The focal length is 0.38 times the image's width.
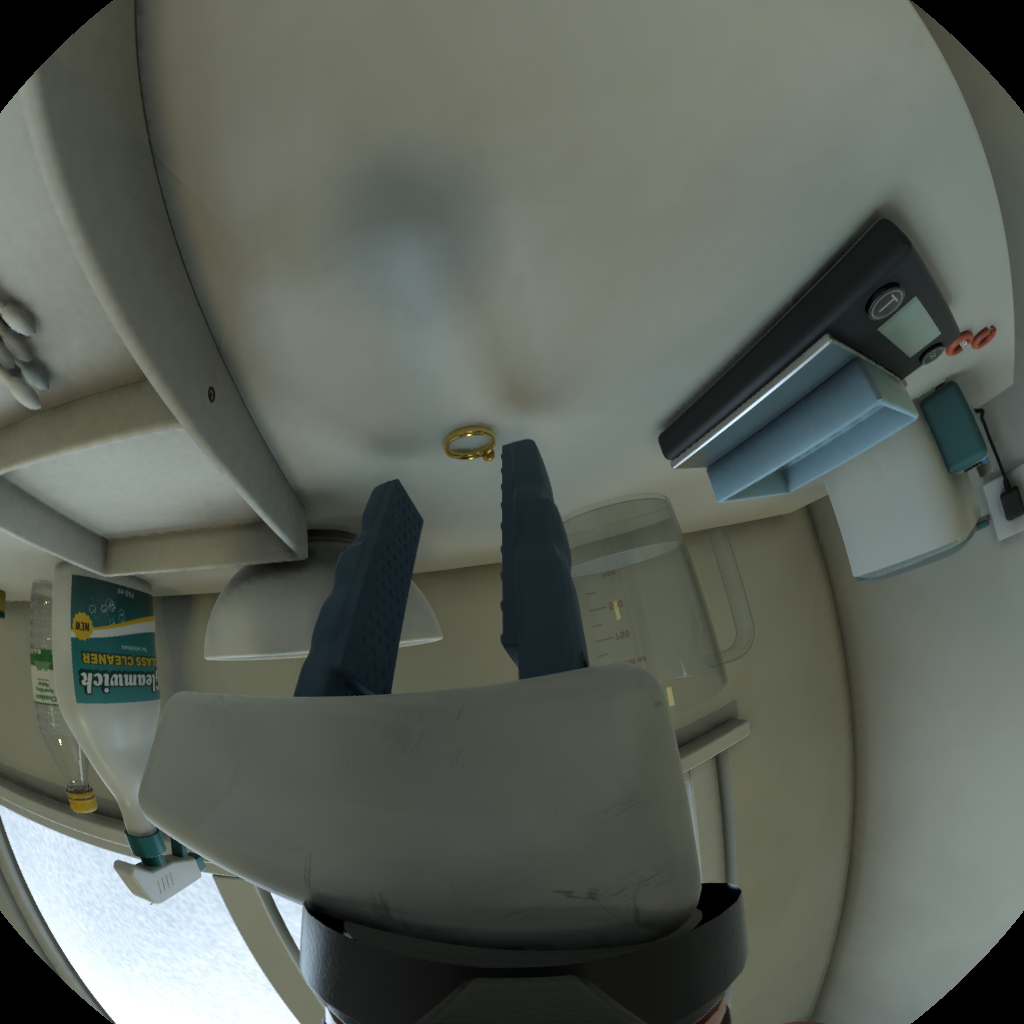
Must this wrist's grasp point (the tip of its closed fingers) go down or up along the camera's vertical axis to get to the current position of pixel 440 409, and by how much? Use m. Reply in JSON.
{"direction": "up", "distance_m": 0.019}

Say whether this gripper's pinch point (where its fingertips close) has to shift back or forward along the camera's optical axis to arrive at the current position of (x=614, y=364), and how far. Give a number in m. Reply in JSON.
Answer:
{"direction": "back", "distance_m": 0.019}

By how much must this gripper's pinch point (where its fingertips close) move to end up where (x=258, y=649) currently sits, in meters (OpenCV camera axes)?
(-0.109, 0.074, 0.002)

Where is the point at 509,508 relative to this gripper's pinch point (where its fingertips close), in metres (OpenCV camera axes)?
(0.000, 0.014, -0.034)

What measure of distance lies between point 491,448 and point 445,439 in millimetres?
19

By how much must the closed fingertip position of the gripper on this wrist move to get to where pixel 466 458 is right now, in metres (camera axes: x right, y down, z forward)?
(-0.017, -0.007, 0.017)

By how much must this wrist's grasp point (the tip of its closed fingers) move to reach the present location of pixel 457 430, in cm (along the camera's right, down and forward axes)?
(-1.9, -1.4, 0.0)

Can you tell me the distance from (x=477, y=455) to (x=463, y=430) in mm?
19

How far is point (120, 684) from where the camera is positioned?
156 millimetres

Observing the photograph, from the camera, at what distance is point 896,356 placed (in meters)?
0.093

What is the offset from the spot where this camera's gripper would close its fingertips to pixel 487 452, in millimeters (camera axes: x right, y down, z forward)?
(-9, -9, 15)

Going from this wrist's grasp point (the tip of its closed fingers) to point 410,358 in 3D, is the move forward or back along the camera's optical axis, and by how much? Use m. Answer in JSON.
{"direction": "back", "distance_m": 0.039}

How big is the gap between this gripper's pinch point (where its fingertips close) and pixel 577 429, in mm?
39

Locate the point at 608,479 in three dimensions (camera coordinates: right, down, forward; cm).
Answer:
(5.5, -1.9, 22.0)

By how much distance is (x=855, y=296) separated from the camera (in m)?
0.067

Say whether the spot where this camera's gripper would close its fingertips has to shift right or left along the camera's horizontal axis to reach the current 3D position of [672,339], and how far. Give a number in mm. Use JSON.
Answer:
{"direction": "right", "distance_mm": 51}

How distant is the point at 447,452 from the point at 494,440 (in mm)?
18

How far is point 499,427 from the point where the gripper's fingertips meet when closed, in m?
0.018

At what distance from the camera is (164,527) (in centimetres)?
13.9

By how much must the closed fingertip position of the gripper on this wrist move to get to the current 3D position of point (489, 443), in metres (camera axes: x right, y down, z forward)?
(-0.008, -0.012, 0.013)
